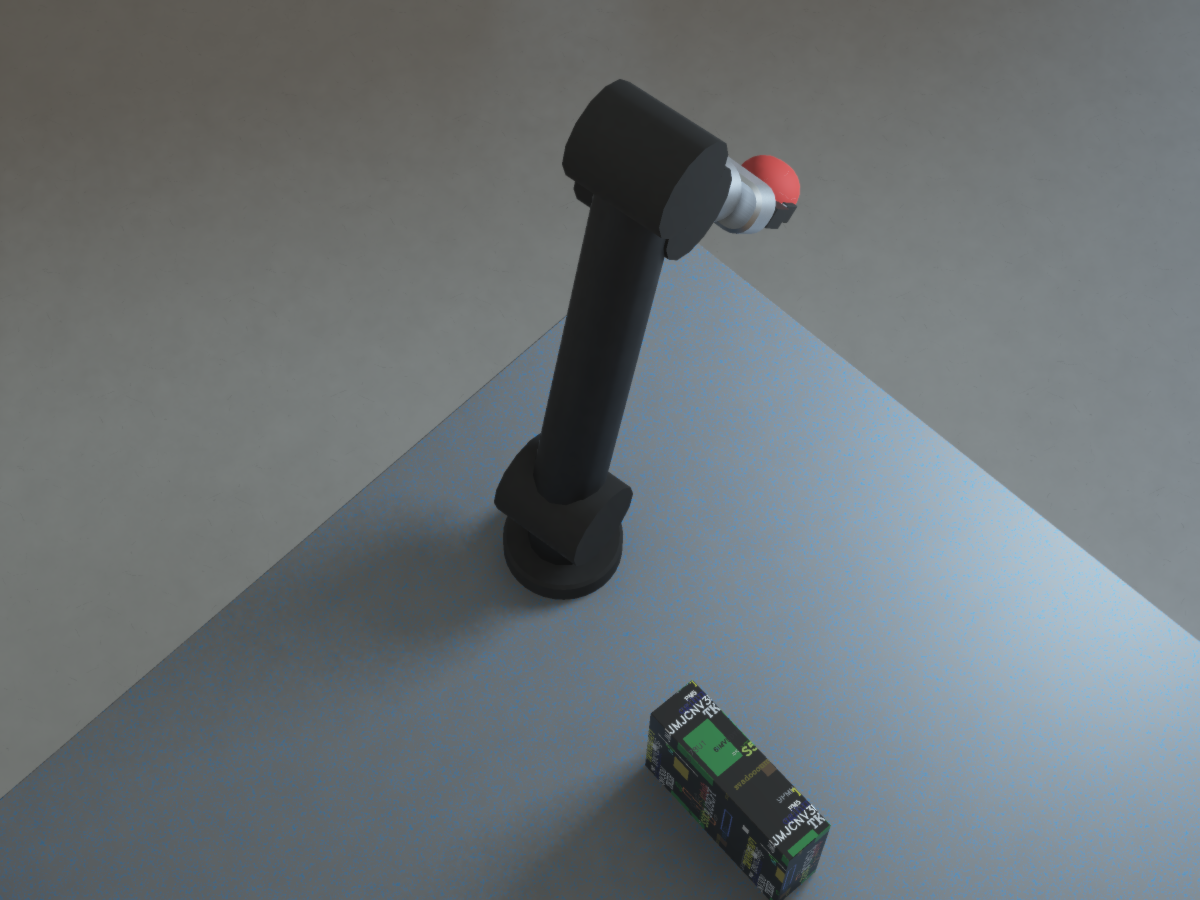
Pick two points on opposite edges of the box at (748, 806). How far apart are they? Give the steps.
True size ≈ 24.9 cm
Edge pixels: (657, 708), (811, 874)
Apparent size = √((811 - 657)² + (874 - 708)²) = 226 px
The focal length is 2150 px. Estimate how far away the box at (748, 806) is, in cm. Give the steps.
Depth = focal length · true size / apparent size = 2150 · 24.9 / 226 = 236.9 cm
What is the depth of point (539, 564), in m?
2.510
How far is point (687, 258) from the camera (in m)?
2.767
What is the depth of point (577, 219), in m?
3.903
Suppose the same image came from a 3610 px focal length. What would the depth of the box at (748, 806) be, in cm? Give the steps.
Depth = focal length · true size / apparent size = 3610 · 24.9 / 226 = 397.7 cm
